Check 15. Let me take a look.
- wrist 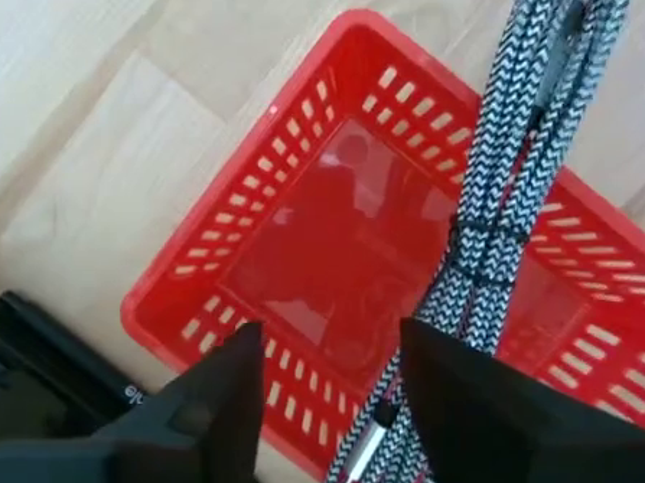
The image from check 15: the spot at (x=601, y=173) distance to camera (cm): 19.3
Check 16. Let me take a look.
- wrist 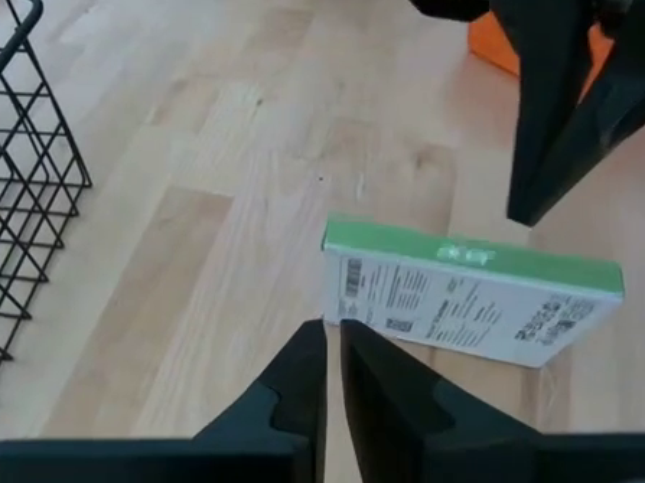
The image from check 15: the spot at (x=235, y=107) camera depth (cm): 17.9
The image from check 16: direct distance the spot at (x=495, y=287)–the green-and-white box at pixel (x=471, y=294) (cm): 1.1
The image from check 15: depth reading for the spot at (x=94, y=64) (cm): 17.4
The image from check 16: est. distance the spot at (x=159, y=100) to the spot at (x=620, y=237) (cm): 32.7
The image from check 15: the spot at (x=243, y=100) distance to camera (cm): 17.9
